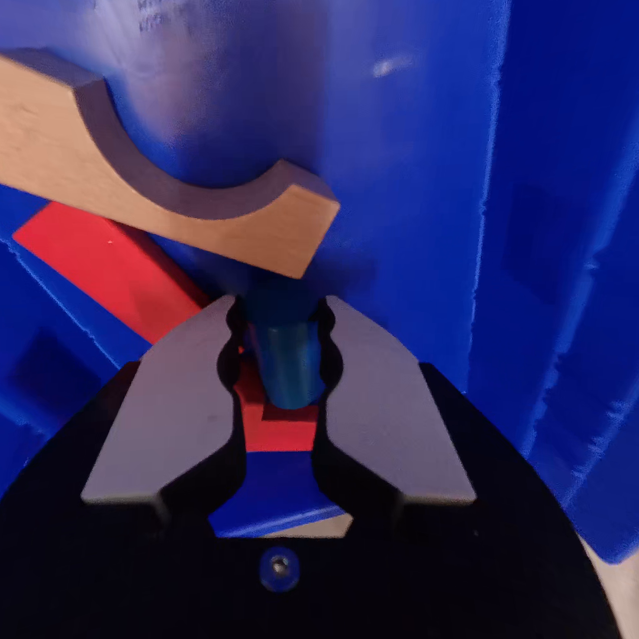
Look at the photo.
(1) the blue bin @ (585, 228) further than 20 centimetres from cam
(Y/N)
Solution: N
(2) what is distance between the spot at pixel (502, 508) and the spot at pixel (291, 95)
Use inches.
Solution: about 4.8 inches
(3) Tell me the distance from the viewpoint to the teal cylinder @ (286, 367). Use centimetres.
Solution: about 14.7 centimetres
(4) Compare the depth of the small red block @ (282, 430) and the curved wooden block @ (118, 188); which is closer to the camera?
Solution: the curved wooden block
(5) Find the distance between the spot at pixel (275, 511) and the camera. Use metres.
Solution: about 0.207 metres
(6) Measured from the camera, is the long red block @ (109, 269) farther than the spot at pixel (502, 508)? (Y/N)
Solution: Y
